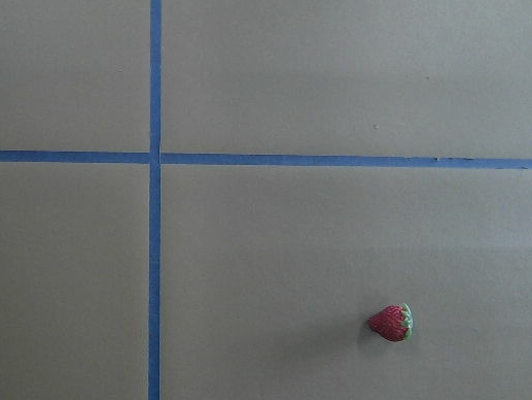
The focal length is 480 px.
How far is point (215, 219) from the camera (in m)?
0.434
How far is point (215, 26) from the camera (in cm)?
44.4
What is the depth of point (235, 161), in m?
0.439
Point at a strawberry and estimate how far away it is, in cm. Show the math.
Pixel: (392, 323)
Endpoints: (370, 325), (412, 321)
Apparent span = sqrt((412 - 370)**2 + (325 - 321)**2) = 42 px
Real span ~ 3.6 cm
Depth = focal length * real span / apparent span = 480 * 3.6 / 42 = 41.1 cm
